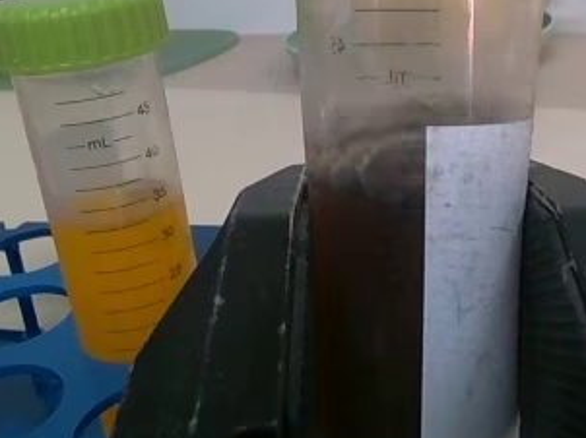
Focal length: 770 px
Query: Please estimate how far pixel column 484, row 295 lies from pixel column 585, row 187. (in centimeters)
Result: About 1.7 centimeters
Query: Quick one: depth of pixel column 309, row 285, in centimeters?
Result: About 7.9 centimeters
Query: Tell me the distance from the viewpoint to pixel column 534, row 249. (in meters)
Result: About 0.077 meters
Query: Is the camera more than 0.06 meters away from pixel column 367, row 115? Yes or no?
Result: Yes
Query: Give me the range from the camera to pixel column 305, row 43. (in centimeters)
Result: About 7.8 centimeters
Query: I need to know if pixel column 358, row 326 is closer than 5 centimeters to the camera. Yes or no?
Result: No
